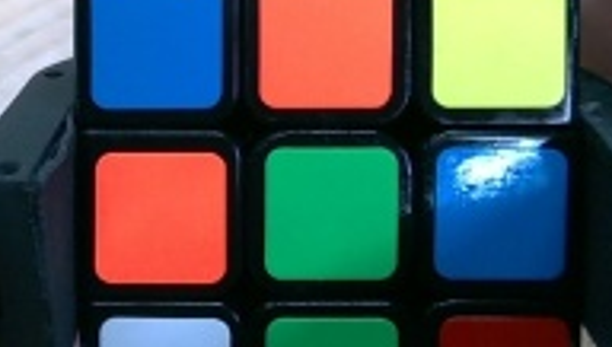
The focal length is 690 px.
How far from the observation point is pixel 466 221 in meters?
0.08

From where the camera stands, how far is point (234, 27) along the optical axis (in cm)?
8.1

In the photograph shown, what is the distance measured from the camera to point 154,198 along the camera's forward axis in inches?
3.24

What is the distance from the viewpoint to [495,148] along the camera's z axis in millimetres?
84

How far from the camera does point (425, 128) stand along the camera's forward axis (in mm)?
84

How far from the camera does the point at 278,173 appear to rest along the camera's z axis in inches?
3.25

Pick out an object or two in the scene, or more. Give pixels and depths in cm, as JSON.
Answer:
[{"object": "cube", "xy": [329, 208], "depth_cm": 8.3}]

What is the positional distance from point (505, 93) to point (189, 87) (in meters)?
0.04

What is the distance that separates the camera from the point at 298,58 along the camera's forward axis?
8.2 cm

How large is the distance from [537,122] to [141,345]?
0.05m

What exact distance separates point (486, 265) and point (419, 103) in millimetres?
20

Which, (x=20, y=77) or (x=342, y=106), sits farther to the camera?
(x=20, y=77)

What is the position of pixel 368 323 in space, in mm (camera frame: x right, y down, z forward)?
(7, 17, 85)

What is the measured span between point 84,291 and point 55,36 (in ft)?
0.45

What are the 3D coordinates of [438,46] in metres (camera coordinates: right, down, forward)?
(0.015, -0.015, 0.082)

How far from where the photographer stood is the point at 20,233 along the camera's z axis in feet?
0.23
